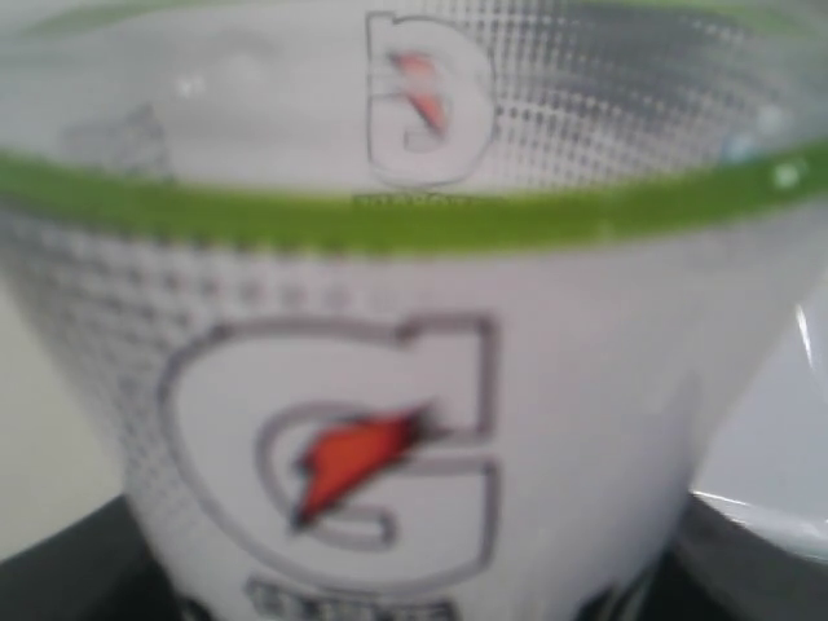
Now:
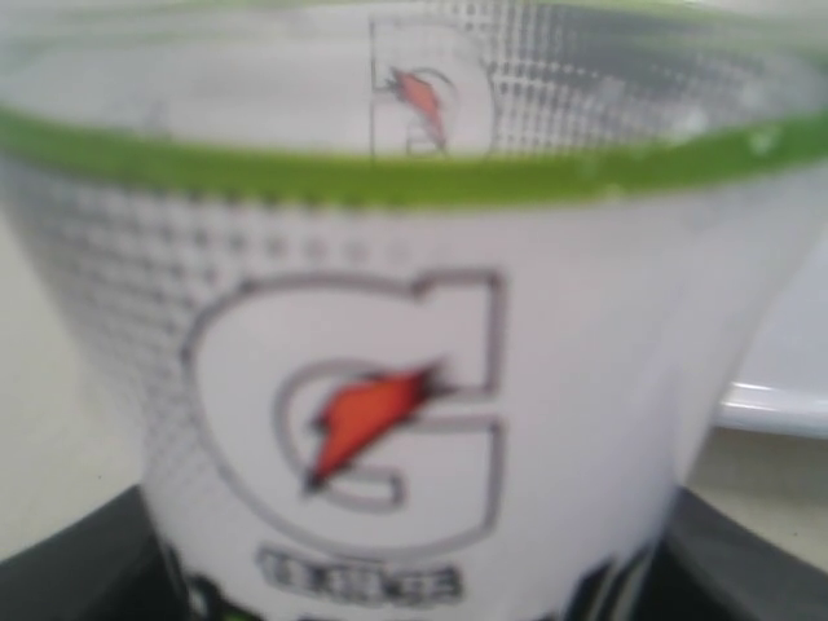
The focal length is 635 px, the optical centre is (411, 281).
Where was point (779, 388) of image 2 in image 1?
[770, 515]
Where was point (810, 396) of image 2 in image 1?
[797, 525]
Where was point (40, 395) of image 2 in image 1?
[77, 441]
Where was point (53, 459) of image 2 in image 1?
[84, 506]
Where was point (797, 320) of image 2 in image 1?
[788, 452]
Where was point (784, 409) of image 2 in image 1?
[774, 535]
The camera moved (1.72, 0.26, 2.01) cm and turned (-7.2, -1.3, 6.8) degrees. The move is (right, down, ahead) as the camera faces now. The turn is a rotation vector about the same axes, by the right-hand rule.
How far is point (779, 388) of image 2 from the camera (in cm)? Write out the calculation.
Same point in image 1: (770, 515)
Lens distortion: small
With the camera's turn undone = (770, 515) rotated by (7.2, 1.3, -6.8) degrees = (797, 387)
Shift in x = 797 - 779 = 18 px
Pixels from centre = 797 - 411 = 386 px
Depth = (focal length * move right - pixels from centre * move ahead) / shift = (635 * 1.72 - 386 * 2.01) / 18 = (1092.2 - 775.86) / 18 = 316.34 / 18 = 17.6 cm
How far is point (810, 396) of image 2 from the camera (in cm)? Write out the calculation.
Same point in image 1: (797, 525)
Lens distortion: small
With the camera's turn undone = (797, 525) rotated by (7.2, 1.3, -6.8) degrees = (824, 394)
Shift in x = 824 - 810 = 14 px
Pixels from centre = 824 - 411 = 413 px
Depth = (focal length * move right - pixels from centre * move ahead) / shift = (635 * 1.72 - 413 * 2.01) / 14 = (1092.2 - 830.13) / 14 = 262.07 / 14 = 18.7 cm
